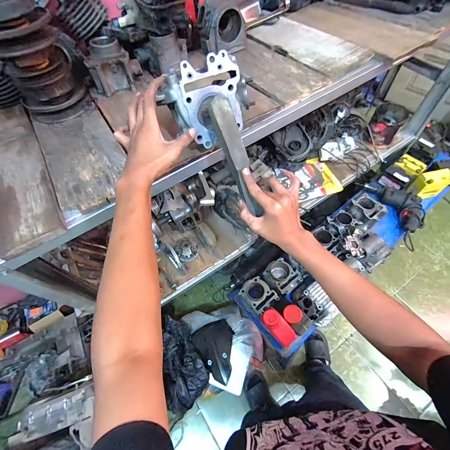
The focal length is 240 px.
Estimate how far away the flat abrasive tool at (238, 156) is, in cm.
40.4
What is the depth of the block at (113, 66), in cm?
59.2
